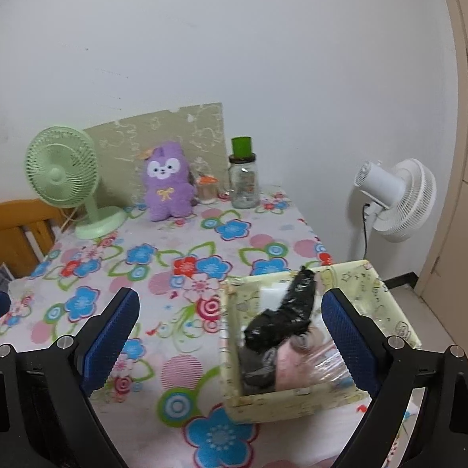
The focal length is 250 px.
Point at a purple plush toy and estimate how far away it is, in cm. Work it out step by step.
Position in the image: (166, 181)
Endpoints: (144, 184), (189, 177)
Apparent size = √((189 - 144)² + (184 - 177)²) = 46 px
Physical size ≈ 12.8 cm
Depth = focal length · physical size / apparent size = 250 · 12.8 / 46 = 69.6 cm
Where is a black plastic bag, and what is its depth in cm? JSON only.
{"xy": [287, 309], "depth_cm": 23.3}
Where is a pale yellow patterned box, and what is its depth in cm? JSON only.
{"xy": [311, 396], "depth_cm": 15.5}
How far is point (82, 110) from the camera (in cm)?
60.3
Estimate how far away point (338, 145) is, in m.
0.745
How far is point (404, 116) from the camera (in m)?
0.695
